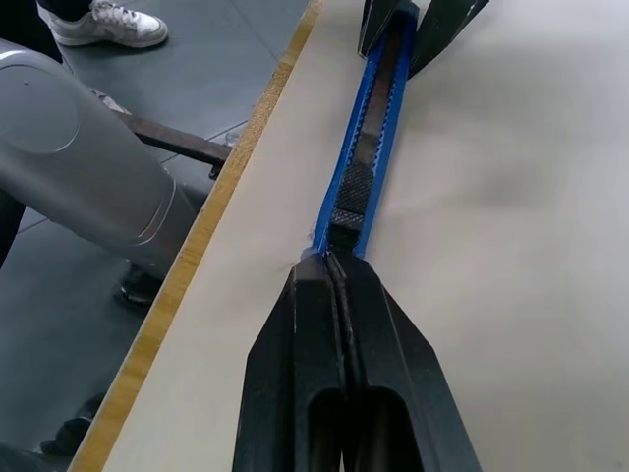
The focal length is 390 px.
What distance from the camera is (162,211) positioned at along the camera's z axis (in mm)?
391

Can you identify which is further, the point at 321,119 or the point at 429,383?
the point at 321,119

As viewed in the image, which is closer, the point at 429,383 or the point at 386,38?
the point at 429,383

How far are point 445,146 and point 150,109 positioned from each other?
911 mm

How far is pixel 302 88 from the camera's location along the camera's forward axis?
14.3cm

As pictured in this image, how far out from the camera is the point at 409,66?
12.6 centimetres

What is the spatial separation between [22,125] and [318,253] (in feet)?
0.864

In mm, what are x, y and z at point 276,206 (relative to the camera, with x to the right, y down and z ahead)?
(-11, -9, 124)

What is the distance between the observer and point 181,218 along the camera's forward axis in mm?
419

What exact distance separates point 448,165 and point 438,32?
4.2cm

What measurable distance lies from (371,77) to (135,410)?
11.8 cm

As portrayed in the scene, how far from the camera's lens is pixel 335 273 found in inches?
3.03

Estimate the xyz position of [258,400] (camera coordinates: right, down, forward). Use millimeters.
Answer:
(-8, 25, 58)

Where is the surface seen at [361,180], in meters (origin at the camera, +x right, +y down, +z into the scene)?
(0.015, -0.016, 0.112)

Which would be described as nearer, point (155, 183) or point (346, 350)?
point (346, 350)

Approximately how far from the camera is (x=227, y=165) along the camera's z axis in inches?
5.03

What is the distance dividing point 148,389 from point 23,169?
0.810ft

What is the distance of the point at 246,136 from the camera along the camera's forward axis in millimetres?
133

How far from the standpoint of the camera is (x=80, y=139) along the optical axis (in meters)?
0.290

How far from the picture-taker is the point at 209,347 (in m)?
0.106

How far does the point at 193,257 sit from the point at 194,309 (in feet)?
0.051

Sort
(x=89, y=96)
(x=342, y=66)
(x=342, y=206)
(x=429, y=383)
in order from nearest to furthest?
(x=429, y=383), (x=342, y=206), (x=342, y=66), (x=89, y=96)

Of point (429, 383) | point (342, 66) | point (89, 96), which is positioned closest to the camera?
point (429, 383)
